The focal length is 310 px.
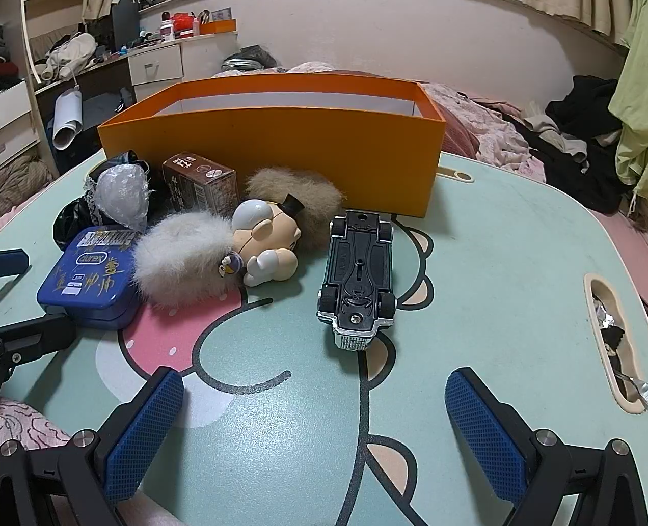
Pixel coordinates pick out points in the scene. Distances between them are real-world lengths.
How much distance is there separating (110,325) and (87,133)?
1740 millimetres

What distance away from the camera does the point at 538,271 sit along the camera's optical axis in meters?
0.162

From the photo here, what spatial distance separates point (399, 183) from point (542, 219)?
14.1 cm

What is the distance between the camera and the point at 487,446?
0.228ft

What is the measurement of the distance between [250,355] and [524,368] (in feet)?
0.395

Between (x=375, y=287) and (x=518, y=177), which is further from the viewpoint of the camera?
(x=518, y=177)

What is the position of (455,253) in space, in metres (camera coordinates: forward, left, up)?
(0.171, -0.076, 0.006)

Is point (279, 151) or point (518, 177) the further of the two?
point (518, 177)

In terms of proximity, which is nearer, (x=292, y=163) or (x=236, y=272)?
(x=236, y=272)

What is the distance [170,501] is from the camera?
72 mm

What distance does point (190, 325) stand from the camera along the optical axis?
0.129 m

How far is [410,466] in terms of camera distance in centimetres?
8.7

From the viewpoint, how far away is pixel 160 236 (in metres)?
0.133

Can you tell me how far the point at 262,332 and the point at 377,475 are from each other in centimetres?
7.4

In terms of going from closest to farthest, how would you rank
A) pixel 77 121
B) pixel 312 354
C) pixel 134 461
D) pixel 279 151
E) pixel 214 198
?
pixel 134 461
pixel 312 354
pixel 214 198
pixel 279 151
pixel 77 121

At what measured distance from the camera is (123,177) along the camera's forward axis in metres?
0.132

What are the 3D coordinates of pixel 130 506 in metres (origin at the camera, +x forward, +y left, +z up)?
(0.066, 0.065, -0.081)

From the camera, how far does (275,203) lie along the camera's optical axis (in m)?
0.149

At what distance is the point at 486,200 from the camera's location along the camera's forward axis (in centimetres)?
22.2

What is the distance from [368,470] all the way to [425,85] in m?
1.287

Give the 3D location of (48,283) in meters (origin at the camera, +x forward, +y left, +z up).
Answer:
(0.116, 0.143, -0.008)

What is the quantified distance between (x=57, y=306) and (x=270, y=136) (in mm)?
147

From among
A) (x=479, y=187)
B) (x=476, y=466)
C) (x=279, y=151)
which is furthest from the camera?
(x=479, y=187)
